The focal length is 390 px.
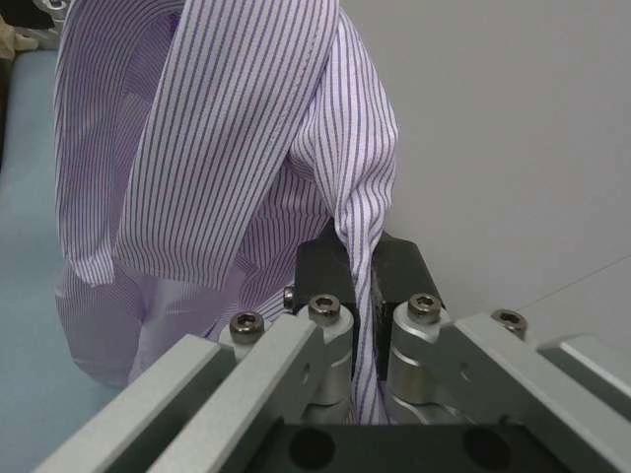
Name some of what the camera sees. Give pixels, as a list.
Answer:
- shirt [197,149]

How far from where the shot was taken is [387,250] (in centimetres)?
15.5
